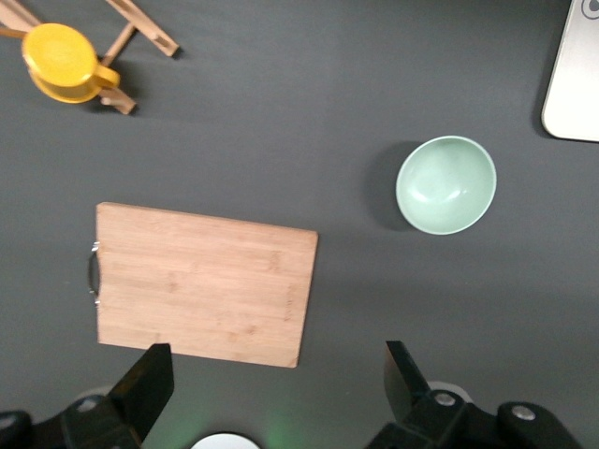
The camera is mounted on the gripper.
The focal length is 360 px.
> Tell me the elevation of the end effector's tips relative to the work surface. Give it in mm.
394 millimeters
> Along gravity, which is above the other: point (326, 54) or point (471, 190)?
Point (471, 190)
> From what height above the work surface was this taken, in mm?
536 millimeters
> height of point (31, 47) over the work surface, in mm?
113 millimeters
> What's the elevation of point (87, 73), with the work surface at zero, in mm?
93 millimeters
